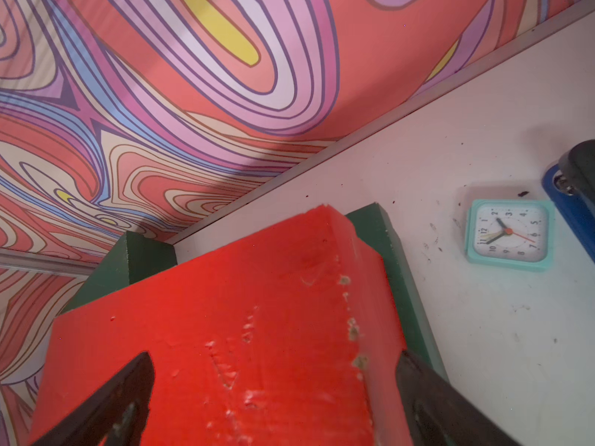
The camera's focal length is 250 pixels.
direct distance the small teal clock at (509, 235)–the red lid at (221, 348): 28 cm
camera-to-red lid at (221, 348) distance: 13 cm
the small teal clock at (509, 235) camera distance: 26 cm
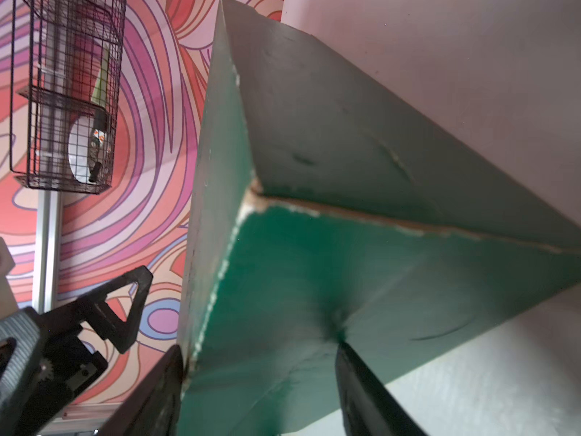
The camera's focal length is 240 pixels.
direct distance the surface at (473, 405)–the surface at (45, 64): 61 cm
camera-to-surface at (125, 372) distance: 52 cm
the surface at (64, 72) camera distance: 36 cm
